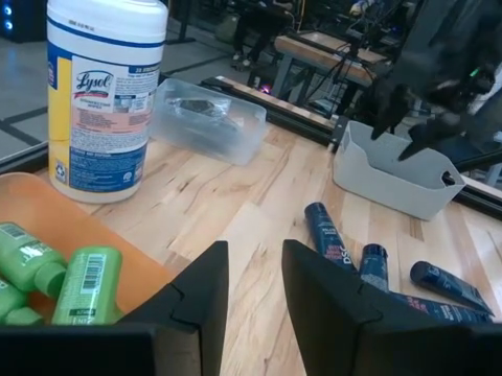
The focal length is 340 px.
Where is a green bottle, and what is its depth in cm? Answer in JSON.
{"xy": [29, 262], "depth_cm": 25.4}
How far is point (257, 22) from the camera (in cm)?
426.0
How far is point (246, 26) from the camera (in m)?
4.469
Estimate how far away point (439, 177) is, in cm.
61.0
